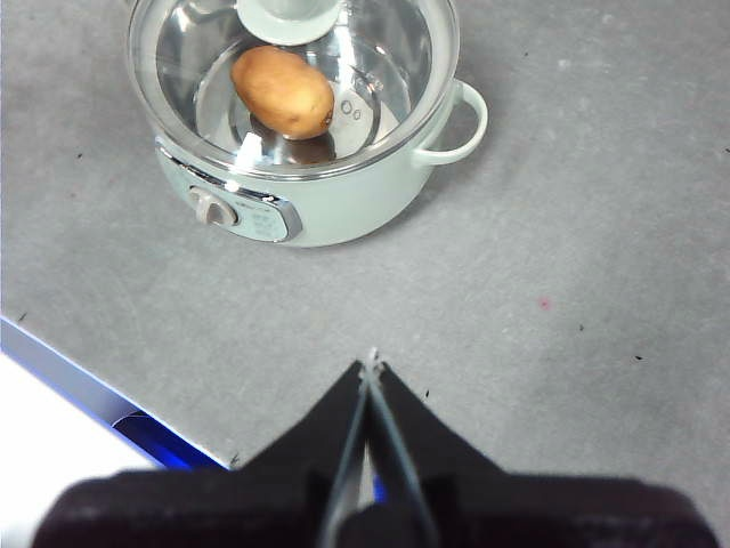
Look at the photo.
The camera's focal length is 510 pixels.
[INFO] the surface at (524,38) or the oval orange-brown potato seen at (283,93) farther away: the surface at (524,38)
